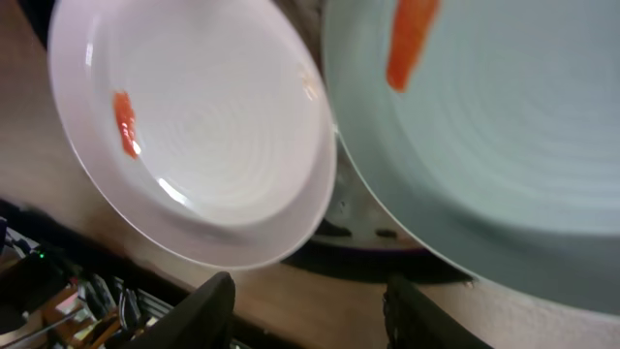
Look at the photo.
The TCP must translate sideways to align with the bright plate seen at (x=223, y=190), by 6.1 centimeters to the left.
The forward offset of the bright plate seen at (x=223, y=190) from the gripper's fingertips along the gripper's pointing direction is 12.7 centimeters.
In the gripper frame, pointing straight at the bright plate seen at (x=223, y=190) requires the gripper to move down.
